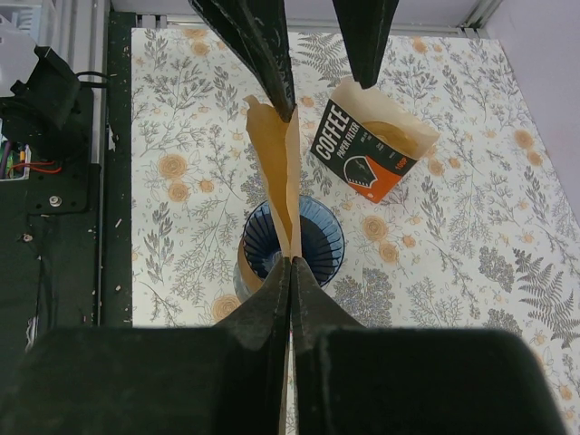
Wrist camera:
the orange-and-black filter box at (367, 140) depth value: 17 inches
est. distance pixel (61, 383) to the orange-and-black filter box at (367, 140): 17 inches
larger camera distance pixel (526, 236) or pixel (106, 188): pixel (526, 236)
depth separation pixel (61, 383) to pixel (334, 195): 20 inches
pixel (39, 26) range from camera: 21 inches
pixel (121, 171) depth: 19 inches
